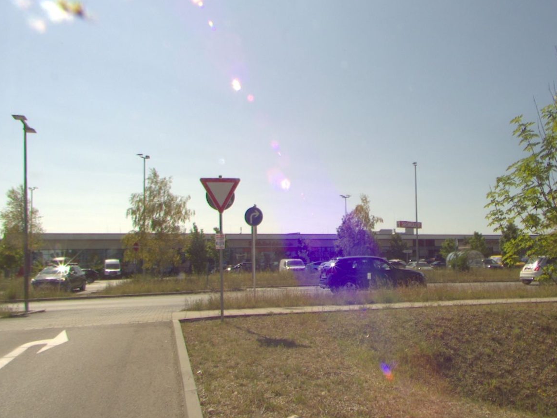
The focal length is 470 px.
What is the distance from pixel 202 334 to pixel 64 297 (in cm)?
1331

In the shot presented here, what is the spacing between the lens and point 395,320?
9.89 meters

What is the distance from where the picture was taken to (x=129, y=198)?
3676 centimetres

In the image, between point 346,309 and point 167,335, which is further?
point 346,309

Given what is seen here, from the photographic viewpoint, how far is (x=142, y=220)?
35.5m

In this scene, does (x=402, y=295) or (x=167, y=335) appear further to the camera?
(x=402, y=295)

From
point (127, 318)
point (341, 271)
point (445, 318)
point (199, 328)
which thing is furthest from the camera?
point (341, 271)

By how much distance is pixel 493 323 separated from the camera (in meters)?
10.0

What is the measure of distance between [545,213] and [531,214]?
21cm

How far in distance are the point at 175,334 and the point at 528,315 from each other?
786 centimetres

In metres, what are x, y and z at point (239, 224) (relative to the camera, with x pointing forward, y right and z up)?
(15.37, -1.22, -0.48)

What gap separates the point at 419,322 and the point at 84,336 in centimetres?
655

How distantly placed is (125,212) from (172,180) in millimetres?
4020

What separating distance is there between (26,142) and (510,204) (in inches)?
782

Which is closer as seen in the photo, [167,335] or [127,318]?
[167,335]

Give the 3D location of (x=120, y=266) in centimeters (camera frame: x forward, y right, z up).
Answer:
(7744, -2462, -891)

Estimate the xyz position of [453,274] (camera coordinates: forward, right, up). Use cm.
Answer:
(3599, 1383, -495)

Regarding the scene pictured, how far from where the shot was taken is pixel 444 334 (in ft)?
30.9

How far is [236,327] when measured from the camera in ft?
29.9

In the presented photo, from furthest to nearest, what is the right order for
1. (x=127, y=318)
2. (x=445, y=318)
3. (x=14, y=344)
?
(x=127, y=318)
(x=445, y=318)
(x=14, y=344)

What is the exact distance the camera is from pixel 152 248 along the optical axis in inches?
1360

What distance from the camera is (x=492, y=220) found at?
727cm

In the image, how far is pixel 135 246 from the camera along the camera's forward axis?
3328cm
